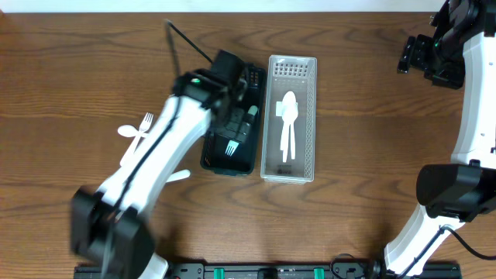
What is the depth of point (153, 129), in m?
0.487
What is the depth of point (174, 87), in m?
0.530
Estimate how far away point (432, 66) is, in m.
0.629
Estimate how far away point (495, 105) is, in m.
0.454
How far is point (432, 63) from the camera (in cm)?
62.4
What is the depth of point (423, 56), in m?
0.644
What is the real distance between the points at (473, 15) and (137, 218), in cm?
50.9
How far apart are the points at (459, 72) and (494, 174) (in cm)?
22.3
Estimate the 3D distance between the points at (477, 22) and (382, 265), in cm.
46.7
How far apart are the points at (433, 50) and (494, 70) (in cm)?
16.5
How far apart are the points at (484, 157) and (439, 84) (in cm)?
29.6
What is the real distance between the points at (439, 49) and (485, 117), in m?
0.192
